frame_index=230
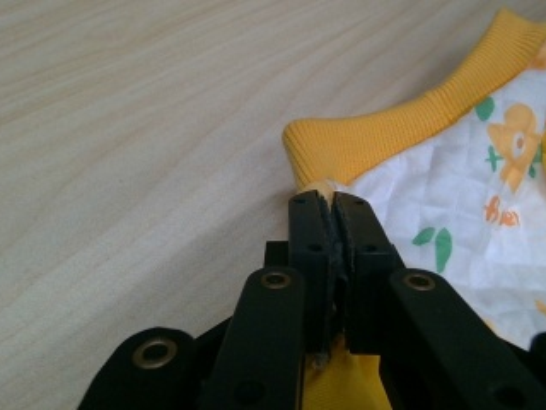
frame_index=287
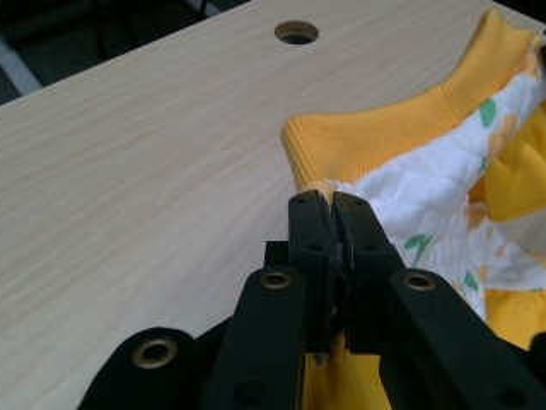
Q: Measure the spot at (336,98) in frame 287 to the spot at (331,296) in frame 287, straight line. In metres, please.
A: Approx. 0.299 m
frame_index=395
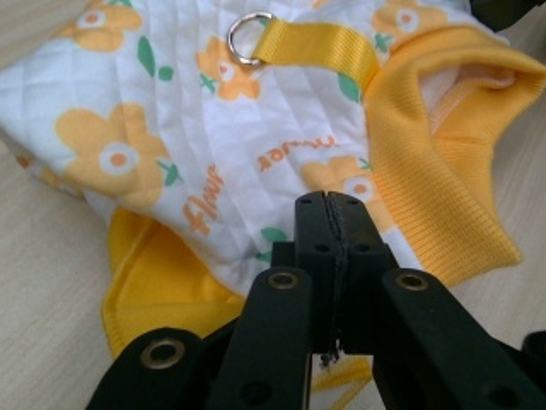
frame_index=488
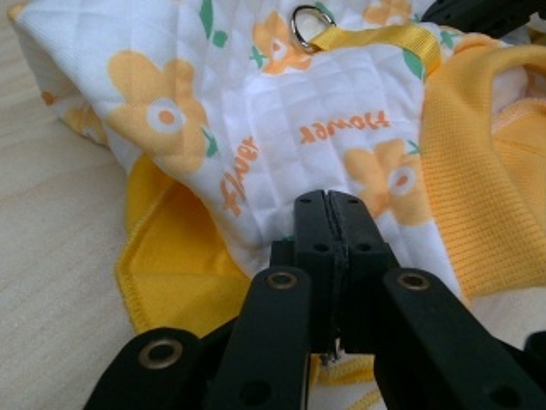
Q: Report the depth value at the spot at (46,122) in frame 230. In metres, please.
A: Approx. 0.143 m
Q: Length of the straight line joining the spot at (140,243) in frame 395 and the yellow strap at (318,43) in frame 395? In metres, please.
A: Approx. 0.084 m
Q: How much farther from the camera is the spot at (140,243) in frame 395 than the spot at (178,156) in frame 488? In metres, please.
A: 0.030 m
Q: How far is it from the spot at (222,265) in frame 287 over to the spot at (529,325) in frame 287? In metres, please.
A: Approx. 0.198 m
